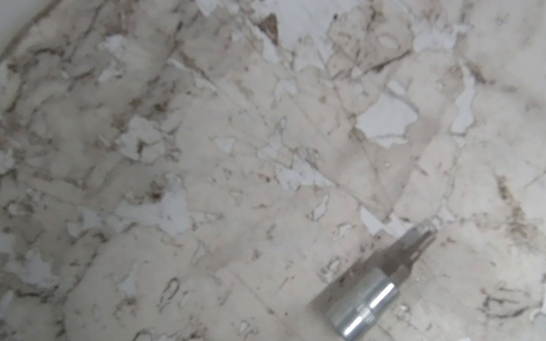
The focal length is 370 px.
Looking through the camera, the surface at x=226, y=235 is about 10 cm away.
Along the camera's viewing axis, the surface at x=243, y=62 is 11 cm out.
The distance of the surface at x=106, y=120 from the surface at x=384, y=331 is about 9 cm.
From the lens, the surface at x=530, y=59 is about 10 cm away.
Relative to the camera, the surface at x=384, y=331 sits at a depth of 9 cm.
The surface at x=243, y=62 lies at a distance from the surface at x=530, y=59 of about 8 cm.
